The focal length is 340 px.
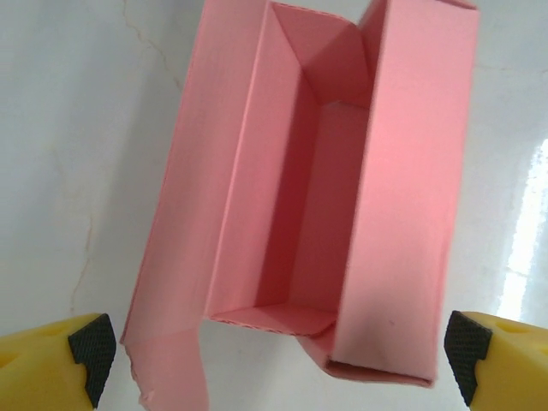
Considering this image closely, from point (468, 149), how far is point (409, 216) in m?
0.135

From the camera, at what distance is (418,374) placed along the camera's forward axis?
0.372 feet

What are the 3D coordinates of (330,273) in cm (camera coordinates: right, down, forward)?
(3.6, 4.4, 21.7)

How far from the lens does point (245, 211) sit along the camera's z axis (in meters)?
0.166

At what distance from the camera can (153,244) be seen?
11.4cm

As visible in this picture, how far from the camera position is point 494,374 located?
0.075m

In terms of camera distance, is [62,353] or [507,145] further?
[507,145]

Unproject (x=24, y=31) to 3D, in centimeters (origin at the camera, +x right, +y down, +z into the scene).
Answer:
(-22.0, -15.3, 29.4)

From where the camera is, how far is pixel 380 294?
0.383 feet

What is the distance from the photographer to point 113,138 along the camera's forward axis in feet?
0.863

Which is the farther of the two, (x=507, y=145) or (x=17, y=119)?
(x=17, y=119)

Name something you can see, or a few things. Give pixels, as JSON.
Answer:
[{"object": "paper box", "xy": [282, 171]}]

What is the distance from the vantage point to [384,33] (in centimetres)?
13.3

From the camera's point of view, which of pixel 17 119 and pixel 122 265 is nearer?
pixel 122 265

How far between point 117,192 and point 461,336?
0.792 ft

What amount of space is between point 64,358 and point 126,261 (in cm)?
18.1

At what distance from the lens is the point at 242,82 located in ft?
0.488

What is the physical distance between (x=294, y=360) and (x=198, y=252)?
122 mm
